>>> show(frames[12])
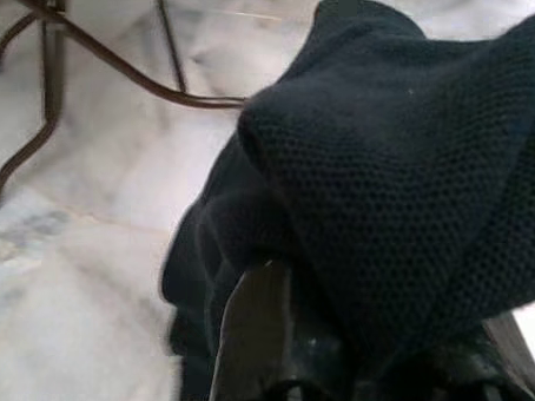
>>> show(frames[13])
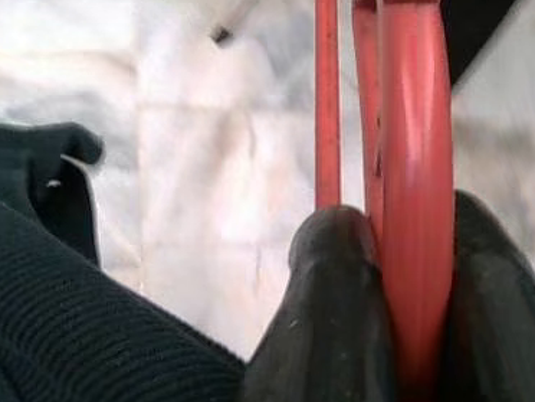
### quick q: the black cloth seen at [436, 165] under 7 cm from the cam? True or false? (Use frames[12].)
True.

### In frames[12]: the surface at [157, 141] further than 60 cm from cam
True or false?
True.

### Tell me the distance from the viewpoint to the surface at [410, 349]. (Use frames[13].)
Approximately 6.5 cm.

